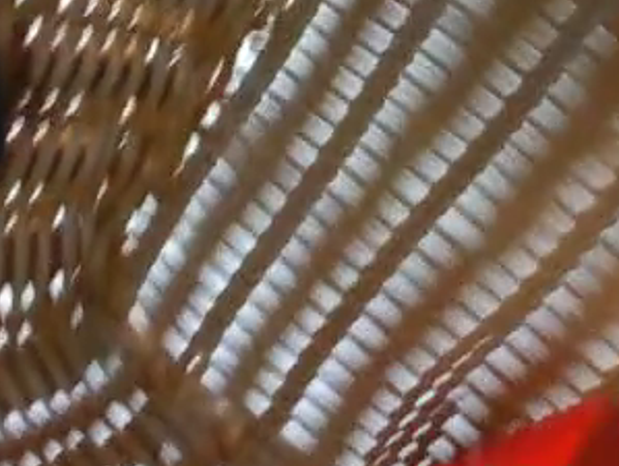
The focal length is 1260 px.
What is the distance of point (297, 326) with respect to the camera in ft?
1.003

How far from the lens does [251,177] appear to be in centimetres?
30.4

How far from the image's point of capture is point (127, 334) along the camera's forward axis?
1.032 feet

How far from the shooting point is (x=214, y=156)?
0.997 ft

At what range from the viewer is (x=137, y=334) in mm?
315

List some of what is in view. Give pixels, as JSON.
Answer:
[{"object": "basket", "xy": [363, 222]}]
